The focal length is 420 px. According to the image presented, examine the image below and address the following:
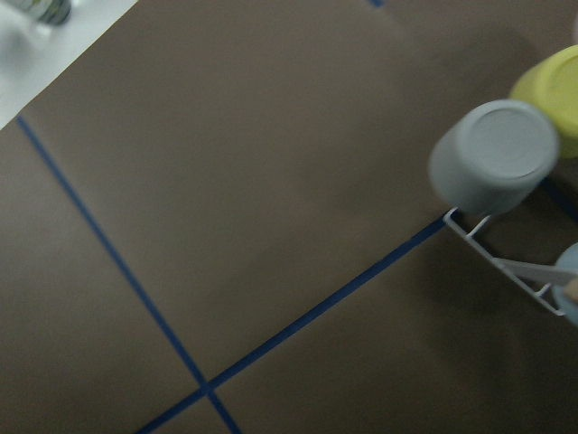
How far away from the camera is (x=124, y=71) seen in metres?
0.48

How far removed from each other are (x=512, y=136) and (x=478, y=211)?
59 millimetres

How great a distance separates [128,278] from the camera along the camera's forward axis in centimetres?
47.2

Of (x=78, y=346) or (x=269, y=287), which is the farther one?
(x=78, y=346)

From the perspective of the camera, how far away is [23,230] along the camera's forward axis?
1.643 feet

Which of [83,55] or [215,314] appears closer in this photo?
[215,314]

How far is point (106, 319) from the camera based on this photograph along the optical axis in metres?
0.48

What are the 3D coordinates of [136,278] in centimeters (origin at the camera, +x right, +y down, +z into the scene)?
(-17.1, 6.6, 47.0)

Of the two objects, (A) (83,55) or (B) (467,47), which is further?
(A) (83,55)

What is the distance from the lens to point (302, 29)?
0.44 metres

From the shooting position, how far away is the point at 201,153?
459mm

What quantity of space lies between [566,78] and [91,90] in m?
0.47

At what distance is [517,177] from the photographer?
0.28 metres

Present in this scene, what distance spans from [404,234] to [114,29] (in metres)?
0.40

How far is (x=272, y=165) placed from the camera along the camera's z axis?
443 millimetres

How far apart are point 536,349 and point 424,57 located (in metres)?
0.30

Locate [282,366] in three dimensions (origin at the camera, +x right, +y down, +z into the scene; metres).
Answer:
(-0.007, 0.152, 0.435)

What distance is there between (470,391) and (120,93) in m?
0.48

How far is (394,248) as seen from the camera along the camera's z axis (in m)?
0.42

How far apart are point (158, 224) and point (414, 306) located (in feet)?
0.94

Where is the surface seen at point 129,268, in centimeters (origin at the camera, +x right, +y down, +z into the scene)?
(-18.0, 5.5, 47.2)
